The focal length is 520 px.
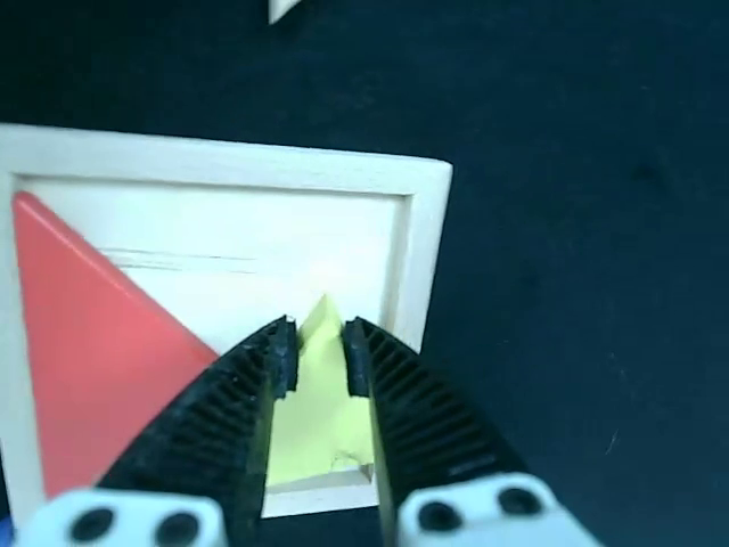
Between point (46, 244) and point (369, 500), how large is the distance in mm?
137

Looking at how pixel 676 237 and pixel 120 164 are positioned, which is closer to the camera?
pixel 120 164

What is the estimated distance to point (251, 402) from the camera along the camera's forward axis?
0.100 m

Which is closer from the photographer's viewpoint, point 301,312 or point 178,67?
point 178,67

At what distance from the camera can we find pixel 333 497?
0.185m

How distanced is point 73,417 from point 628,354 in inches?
7.72

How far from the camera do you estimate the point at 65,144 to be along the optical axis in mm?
129

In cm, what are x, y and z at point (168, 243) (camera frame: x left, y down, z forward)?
(5.3, -0.6, 14.4)

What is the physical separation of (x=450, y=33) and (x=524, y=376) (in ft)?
0.402

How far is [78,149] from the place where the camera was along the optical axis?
13.0cm

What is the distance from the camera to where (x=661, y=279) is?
19.5 centimetres

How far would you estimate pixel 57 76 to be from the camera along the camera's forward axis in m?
0.126

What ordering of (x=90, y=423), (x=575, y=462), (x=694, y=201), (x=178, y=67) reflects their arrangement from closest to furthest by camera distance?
(x=178, y=67), (x=90, y=423), (x=694, y=201), (x=575, y=462)

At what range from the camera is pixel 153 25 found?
0.417ft

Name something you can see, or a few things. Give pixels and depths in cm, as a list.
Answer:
- tray (227, 158): 14.0 cm

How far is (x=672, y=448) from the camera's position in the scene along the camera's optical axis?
0.230 meters

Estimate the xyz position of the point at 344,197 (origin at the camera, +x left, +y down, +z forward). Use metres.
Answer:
(0.004, -0.020, 0.151)

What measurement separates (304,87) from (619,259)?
12.6 cm
